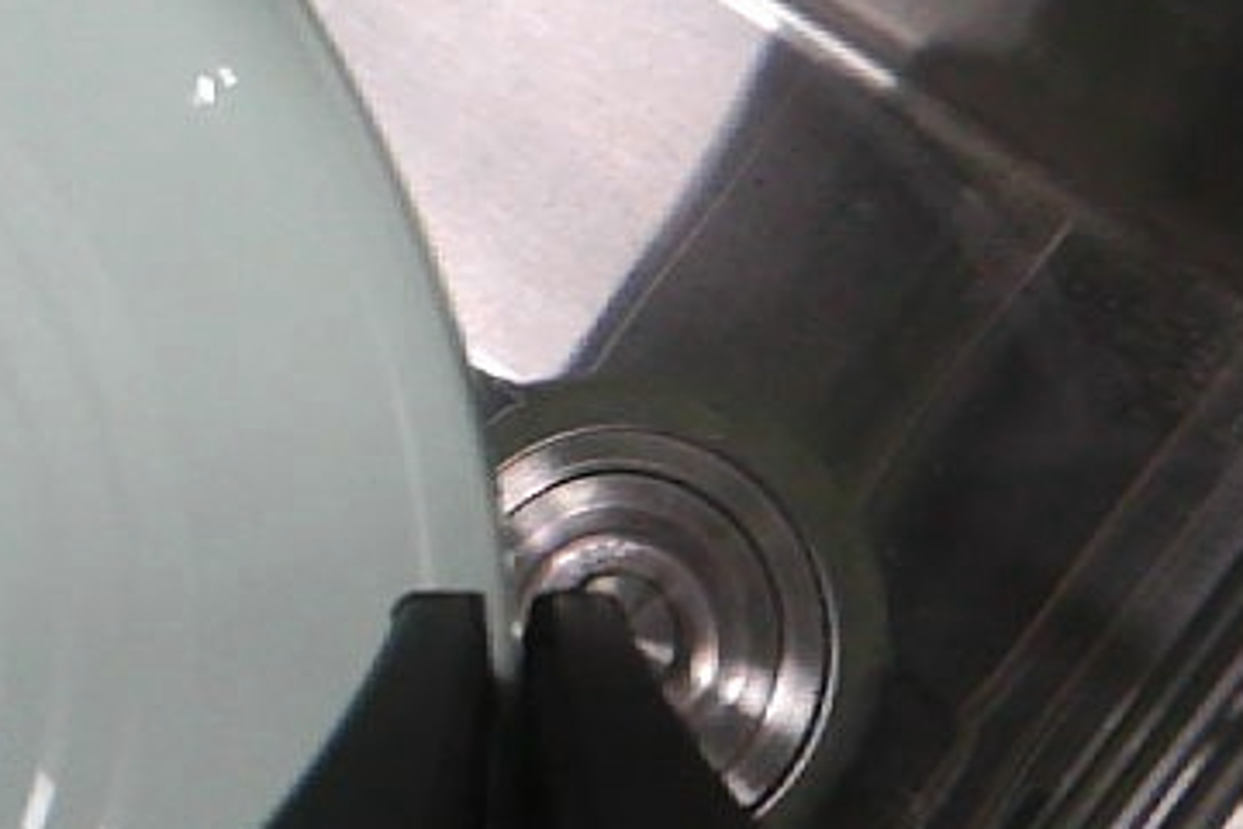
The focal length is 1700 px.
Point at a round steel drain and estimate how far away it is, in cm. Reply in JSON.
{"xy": [633, 516], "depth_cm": 46.4}
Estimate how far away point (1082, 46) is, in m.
0.416
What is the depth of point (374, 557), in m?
0.133
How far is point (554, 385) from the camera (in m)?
0.478
